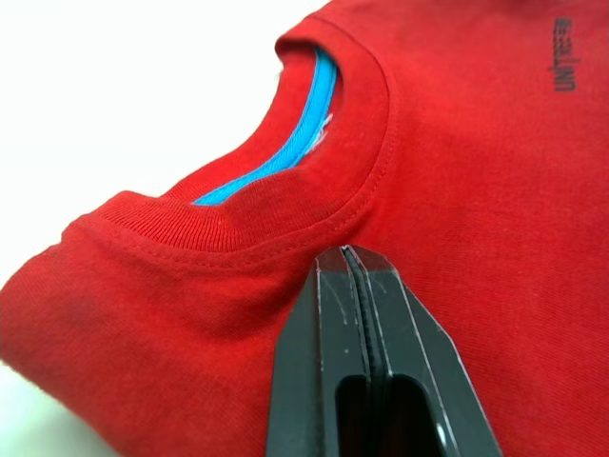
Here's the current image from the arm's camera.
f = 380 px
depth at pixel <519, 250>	9.9 cm
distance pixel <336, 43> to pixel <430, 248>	9.6 cm
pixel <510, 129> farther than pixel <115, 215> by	2.5 cm
